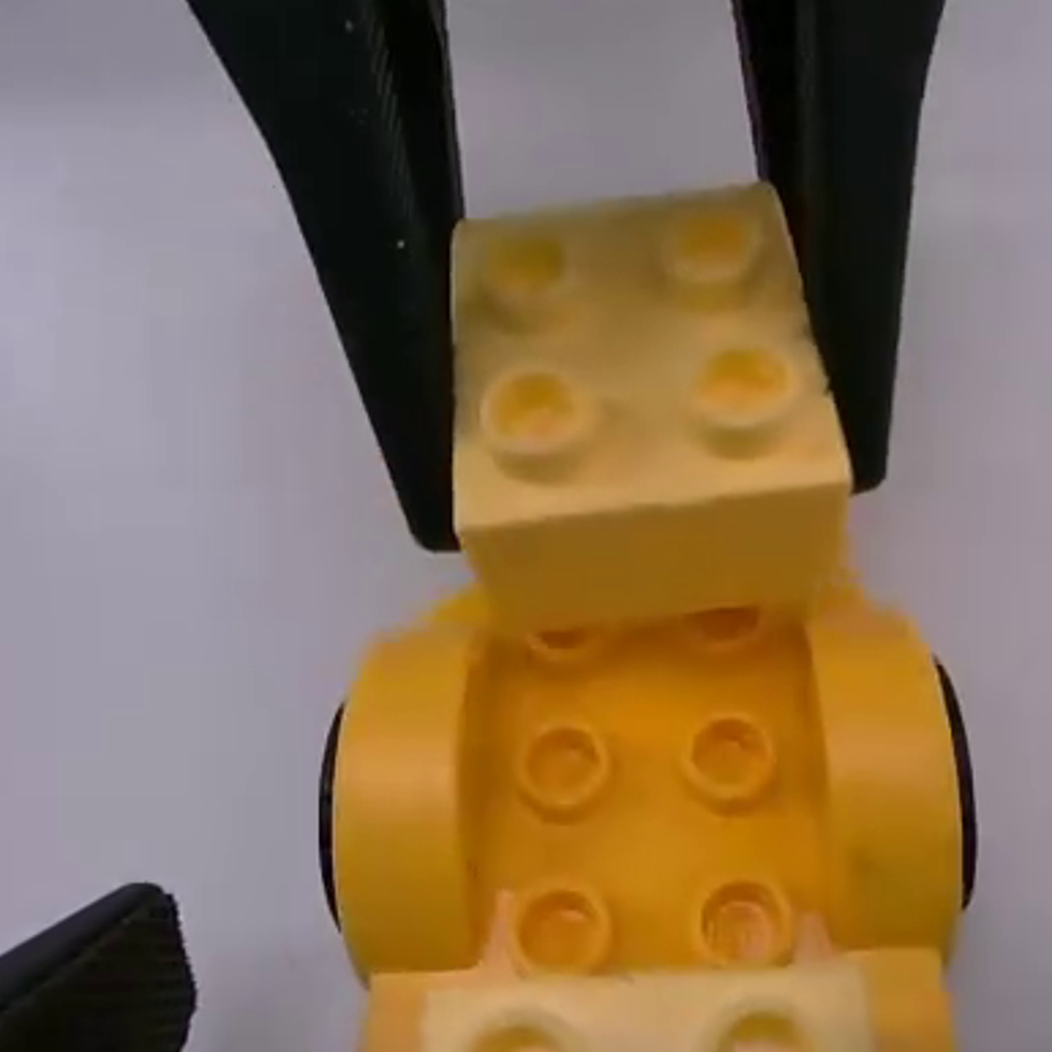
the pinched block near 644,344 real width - 3.1 centimeters.
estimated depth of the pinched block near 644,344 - 9.3 centimeters.
